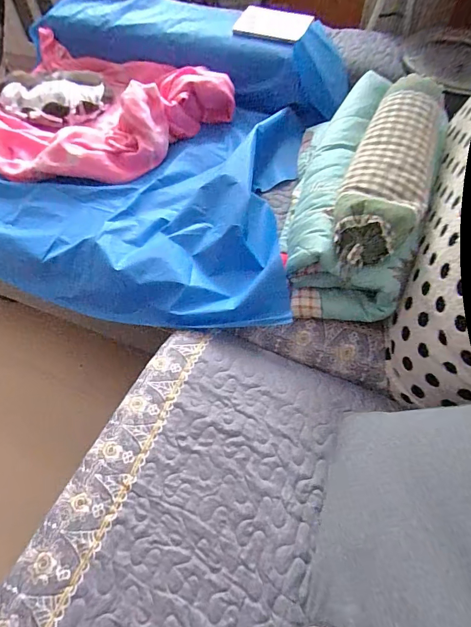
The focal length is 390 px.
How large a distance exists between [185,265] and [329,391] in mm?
382

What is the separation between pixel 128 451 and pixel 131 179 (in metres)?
0.671

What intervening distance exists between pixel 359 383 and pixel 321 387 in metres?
0.075

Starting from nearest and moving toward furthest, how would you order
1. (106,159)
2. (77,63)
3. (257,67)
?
(106,159) → (257,67) → (77,63)

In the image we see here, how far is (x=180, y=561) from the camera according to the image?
1.843 ft

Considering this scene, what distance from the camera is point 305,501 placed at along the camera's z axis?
1.956 ft

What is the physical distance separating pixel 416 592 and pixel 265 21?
4.185 ft

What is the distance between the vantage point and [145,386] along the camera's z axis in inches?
28.22

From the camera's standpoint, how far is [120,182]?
1.000 meters

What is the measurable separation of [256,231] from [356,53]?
60.0cm

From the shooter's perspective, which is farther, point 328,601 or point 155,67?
point 155,67

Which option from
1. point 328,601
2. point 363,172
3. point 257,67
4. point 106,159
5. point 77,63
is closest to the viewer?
point 328,601

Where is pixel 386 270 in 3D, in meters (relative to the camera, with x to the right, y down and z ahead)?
(0.256, -0.073, 0.671)

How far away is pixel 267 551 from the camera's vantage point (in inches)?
22.11

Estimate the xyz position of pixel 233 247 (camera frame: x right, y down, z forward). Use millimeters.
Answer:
(-5, -139, 824)

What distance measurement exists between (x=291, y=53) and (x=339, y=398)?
0.884m

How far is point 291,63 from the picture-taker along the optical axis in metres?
1.041

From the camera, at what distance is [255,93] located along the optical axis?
1.135 meters

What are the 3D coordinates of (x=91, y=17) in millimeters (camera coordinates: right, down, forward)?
(-434, -893, 1187)

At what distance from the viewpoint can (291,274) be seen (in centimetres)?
79.0

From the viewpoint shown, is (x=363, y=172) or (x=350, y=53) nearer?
(x=363, y=172)

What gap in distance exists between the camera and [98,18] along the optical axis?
1181 mm

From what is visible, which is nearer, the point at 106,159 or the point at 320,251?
the point at 320,251
